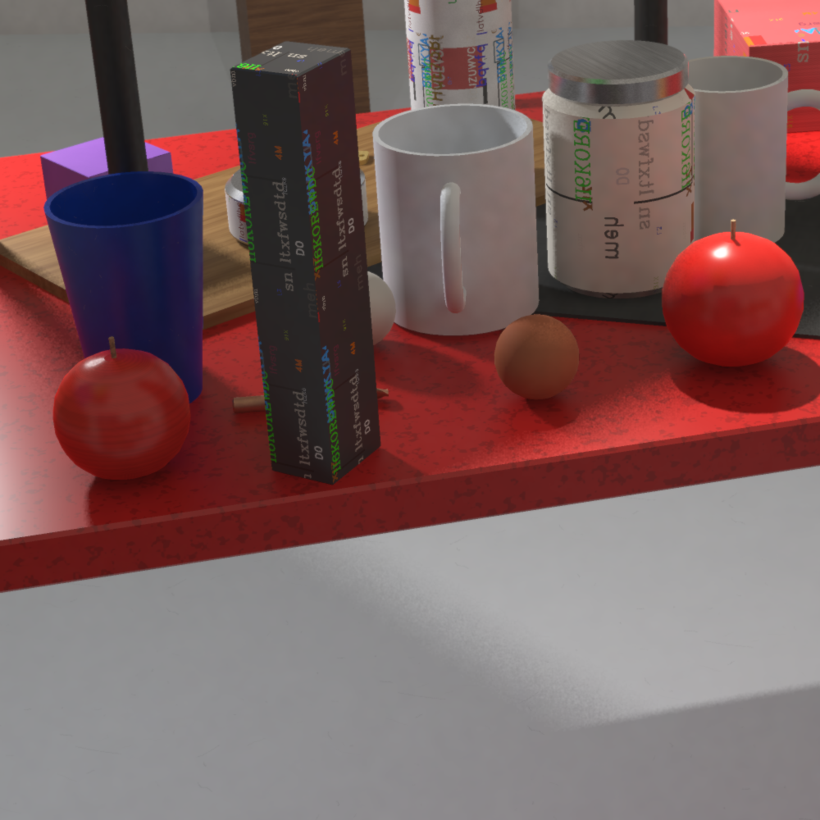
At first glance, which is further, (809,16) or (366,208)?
(809,16)

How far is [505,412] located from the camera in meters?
1.006

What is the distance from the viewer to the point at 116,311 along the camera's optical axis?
3.261 ft

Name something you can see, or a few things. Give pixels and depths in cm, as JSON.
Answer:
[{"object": "ball", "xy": [536, 357], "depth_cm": 99.0}, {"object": "cup", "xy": [134, 265], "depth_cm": 98.0}]

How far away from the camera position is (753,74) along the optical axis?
1183 mm

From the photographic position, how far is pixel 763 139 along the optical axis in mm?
1142

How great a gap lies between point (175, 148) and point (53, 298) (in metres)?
0.263

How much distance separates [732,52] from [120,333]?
0.573 meters

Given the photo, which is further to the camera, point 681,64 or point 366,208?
point 366,208

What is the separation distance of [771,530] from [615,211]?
3.913ft

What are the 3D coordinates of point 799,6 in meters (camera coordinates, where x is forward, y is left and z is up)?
(1.403, -0.273, 0.282)

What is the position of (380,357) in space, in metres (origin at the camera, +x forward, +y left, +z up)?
(1.074, 0.016, 0.028)

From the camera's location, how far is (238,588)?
2179 millimetres

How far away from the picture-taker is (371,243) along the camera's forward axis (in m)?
1.199

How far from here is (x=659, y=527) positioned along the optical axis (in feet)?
7.351

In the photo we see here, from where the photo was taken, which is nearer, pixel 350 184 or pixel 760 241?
pixel 350 184

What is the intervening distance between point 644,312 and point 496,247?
0.307 ft

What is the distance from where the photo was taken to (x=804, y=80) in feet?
4.390
